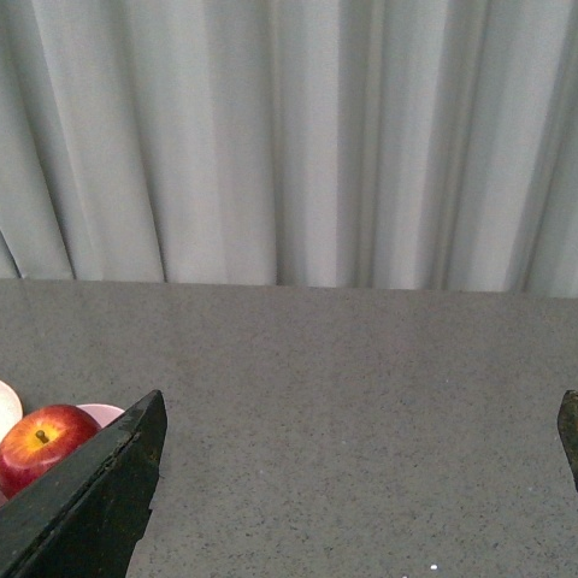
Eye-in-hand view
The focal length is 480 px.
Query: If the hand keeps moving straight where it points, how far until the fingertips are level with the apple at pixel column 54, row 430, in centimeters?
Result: 18.4 centimeters
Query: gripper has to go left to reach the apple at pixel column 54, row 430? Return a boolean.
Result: true
